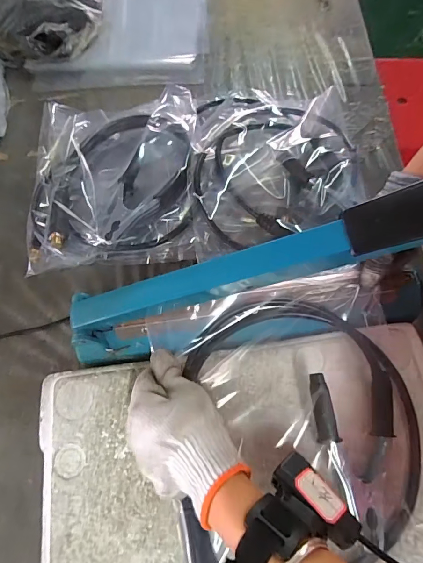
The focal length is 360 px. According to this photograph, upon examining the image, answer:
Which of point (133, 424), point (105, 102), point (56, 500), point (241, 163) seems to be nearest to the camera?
point (133, 424)

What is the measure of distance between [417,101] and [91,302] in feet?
3.030

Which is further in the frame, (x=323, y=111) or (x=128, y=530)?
(x=323, y=111)

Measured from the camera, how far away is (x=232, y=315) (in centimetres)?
37.5

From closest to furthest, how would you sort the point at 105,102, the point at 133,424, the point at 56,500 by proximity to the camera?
the point at 133,424 → the point at 56,500 → the point at 105,102

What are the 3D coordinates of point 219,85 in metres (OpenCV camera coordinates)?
(0.013, -0.335, 0.631)

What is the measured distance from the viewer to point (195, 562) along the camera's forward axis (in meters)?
0.292

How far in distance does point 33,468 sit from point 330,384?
34.3cm

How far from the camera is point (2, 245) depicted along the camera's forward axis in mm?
516

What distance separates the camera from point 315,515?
0.863ft

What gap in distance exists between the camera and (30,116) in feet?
2.027

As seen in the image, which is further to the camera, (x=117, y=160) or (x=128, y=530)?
(x=117, y=160)

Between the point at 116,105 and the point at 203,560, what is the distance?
0.649 m

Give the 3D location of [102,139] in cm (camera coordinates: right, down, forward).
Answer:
(-16.9, -21.8, 56.6)

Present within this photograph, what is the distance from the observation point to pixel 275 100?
0.577 meters

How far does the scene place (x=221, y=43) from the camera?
662 mm

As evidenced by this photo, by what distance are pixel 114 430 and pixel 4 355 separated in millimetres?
198

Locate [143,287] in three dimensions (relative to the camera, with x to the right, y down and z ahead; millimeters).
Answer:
(-63, 7, 334)

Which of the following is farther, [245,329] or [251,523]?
[245,329]

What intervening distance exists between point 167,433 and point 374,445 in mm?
201

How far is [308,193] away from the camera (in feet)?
1.626

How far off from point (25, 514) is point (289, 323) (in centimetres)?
35.3

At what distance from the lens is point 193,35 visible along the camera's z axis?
70.5 centimetres
